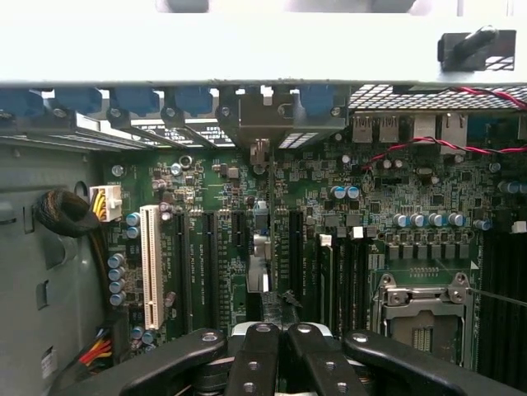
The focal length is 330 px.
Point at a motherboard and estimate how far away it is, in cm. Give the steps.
Position in the image: (366, 243)
Edges: (107, 235), (482, 250)
Size in the image = √((482 - 107)² + (250 - 235)²) = 375 px
Physical size ≈ 27.4 cm
Distance = focal length · physical size / size in the image = 330 · 27.4 / 375 = 24.1 cm
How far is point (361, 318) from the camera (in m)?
0.237
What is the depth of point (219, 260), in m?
0.235
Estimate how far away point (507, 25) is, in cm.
8.0
